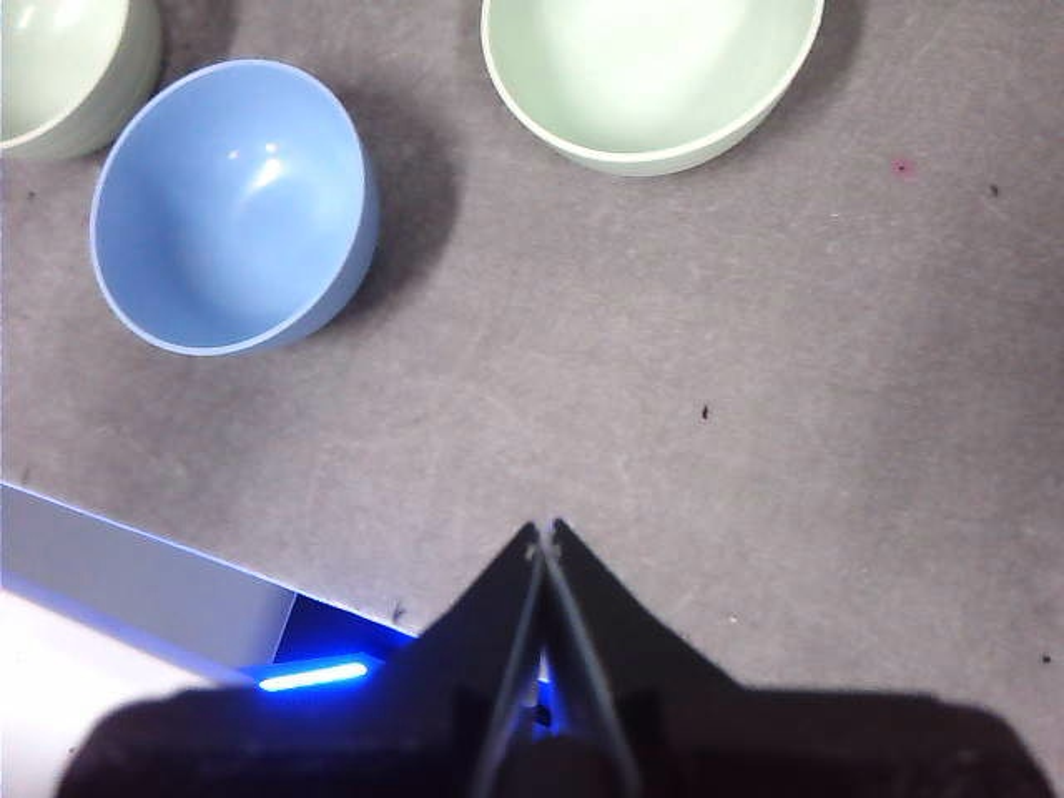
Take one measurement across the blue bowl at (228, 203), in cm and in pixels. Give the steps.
Real size ≈ 14.0 cm
Edge pixels: (92, 207), (378, 207)
Apparent size = 378 - 92 = 286 px
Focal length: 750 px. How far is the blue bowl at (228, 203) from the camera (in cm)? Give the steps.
Depth = focal length · real size / apparent size = 750 · 14.0 / 286 = 36.7 cm
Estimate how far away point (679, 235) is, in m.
0.341
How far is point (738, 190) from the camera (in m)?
0.338
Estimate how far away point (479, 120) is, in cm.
37.4
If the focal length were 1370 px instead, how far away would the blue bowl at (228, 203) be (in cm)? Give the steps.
Depth = focal length · real size / apparent size = 1370 · 14.0 / 286 = 67.1 cm
